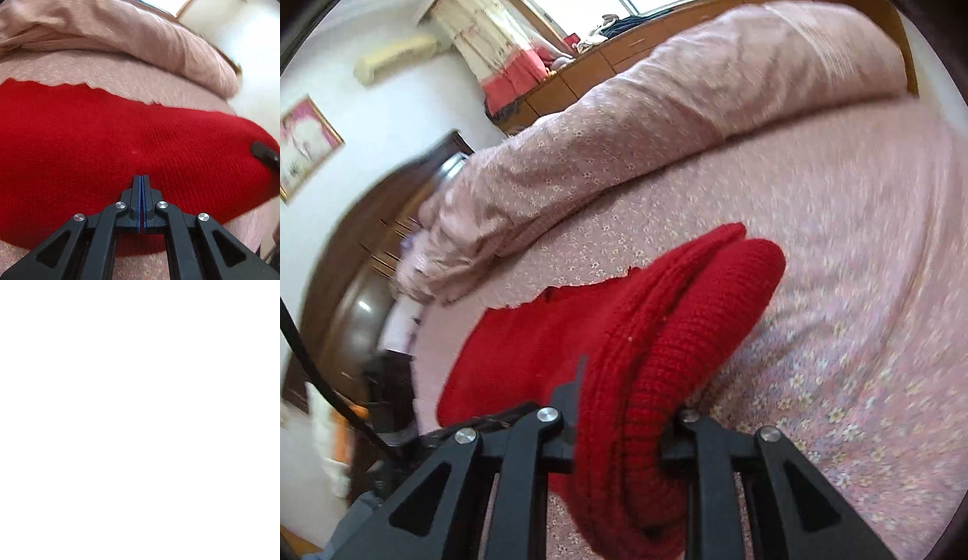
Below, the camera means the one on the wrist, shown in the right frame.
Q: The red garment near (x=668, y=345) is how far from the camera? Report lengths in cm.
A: 8.6 centimeters
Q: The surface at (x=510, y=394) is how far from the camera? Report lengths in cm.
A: 25.7 centimeters
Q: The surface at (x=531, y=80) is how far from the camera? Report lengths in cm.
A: 168.7 centimeters
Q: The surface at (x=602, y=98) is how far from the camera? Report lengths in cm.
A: 34.6 centimeters
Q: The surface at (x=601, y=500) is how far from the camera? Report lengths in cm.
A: 6.0 centimeters
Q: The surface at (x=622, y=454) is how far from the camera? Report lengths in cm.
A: 6.8 centimeters
